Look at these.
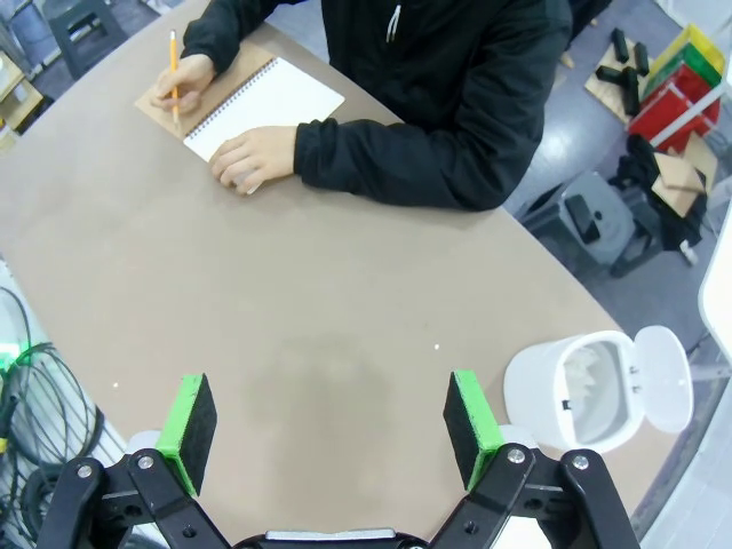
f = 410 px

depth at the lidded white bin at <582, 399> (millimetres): 489
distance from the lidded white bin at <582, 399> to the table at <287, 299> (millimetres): 411
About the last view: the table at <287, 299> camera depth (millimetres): 519
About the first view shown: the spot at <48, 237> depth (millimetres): 501
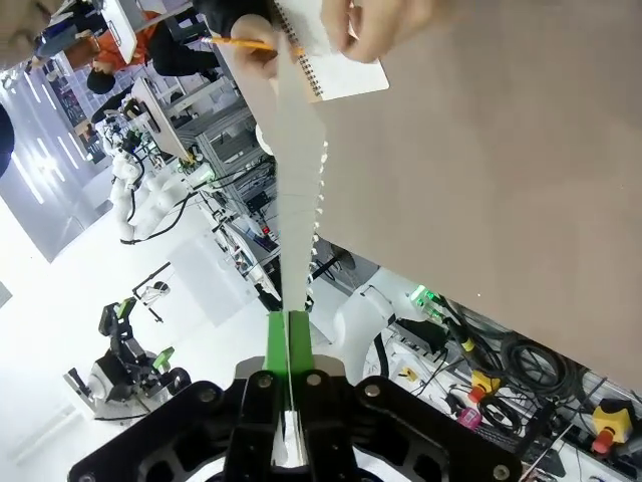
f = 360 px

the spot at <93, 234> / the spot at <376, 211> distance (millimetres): 3233
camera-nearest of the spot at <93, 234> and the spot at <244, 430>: spot at <244, 430>
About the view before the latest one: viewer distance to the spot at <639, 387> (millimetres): 395
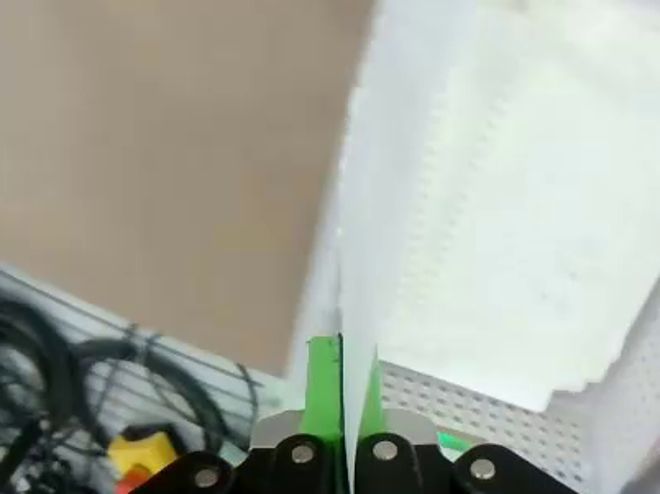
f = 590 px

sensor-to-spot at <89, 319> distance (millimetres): 664
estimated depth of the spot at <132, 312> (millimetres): 447
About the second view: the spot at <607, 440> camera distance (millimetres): 474
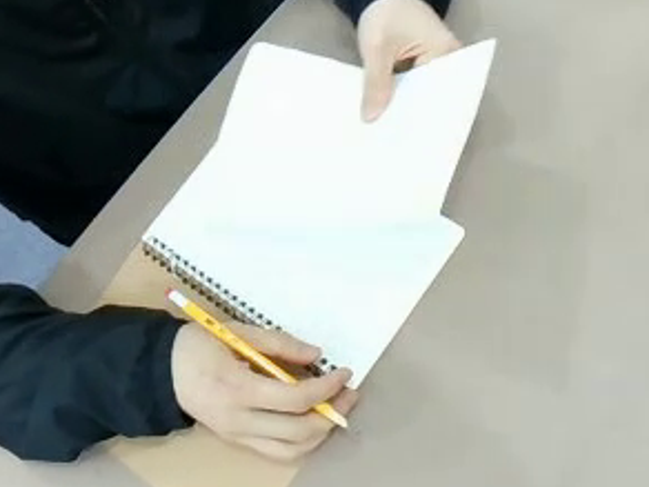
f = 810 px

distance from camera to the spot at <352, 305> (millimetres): 566
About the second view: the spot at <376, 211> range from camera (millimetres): 585
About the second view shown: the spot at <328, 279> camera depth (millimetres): 4277
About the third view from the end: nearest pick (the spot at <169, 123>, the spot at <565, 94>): spot at <565, 94>
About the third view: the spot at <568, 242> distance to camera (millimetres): 334
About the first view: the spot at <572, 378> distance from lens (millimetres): 491
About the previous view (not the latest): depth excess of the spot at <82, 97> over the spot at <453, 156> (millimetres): 57
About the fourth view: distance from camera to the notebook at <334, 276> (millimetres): 576
